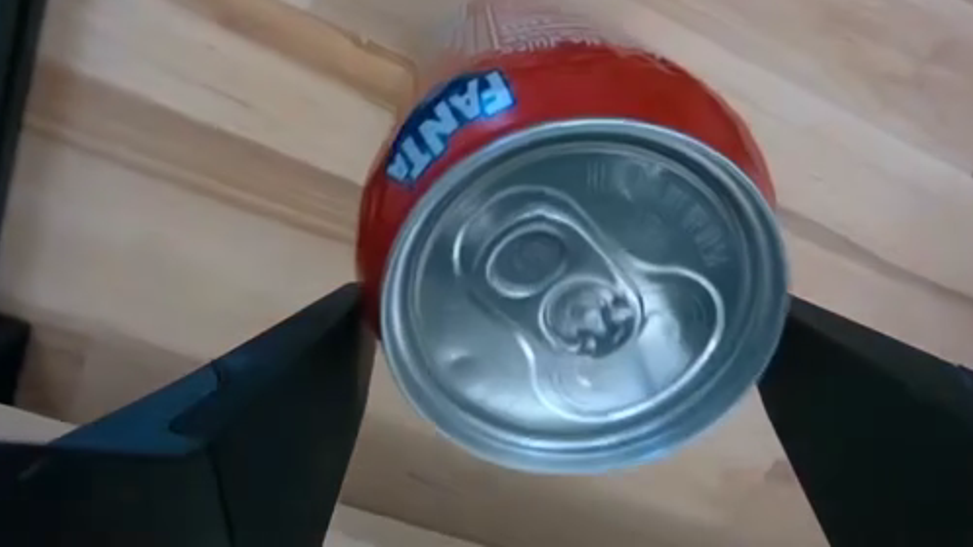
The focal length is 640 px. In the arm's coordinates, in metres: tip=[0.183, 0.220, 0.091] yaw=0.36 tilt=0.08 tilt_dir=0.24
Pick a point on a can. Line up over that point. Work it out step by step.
Can: pixel (573, 276)
Going straight down, the gripper lands at: (562, 311)
Gap right in the image ≈ -0.003 m
Gap up in the image ≈ 0.018 m
Image right, in the arm's axes = (cos(yaw), sin(yaw)) = (cos(0.36), sin(0.36)) = (0.936, 0.352)
Image up, in the arm's axes = (-sin(yaw), cos(yaw)) = (-0.352, 0.936)
Move = gap right × image right + gap up × image up = -0.003 × (0.936, 0.352) + 0.018 × (-0.352, 0.936) = (-0.009, 0.016) m
Target = tip + move = (0.183, 0.220) + (-0.009, 0.016) = (0.174, 0.236) m
Distance to move = √((-0.009)² + 0.016²) = 0.018 m
Lined up before the move (within 0.02 m)? 0.018 < 0.02, so yes
